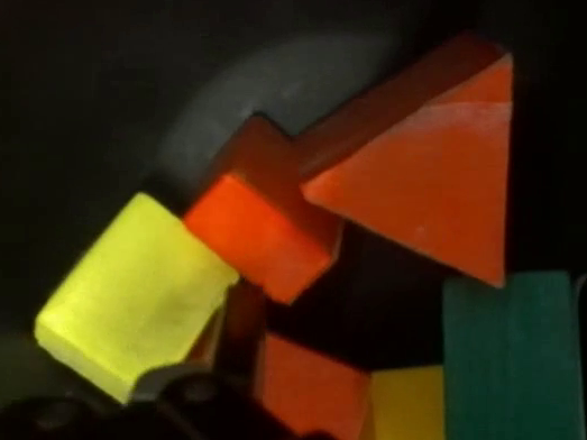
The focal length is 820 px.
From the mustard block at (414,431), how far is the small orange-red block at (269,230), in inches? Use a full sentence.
Between the mustard block at (414,431) and the small orange-red block at (269,230), the distance is 2.4 in.
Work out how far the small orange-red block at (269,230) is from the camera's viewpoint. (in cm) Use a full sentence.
The range from the camera to the small orange-red block at (269,230) is 16.3 cm.
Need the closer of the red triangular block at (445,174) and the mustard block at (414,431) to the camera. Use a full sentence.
Out of the red triangular block at (445,174) and the mustard block at (414,431), closest to the camera is the red triangular block.
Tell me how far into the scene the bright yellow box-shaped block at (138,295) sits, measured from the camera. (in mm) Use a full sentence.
The estimated depth of the bright yellow box-shaped block at (138,295) from the camera is 166 mm.
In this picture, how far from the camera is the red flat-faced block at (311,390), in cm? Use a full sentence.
The distance from the camera to the red flat-faced block at (311,390) is 17.8 cm.
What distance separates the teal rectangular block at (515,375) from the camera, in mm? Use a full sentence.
From the lens, the teal rectangular block at (515,375) is about 165 mm away.
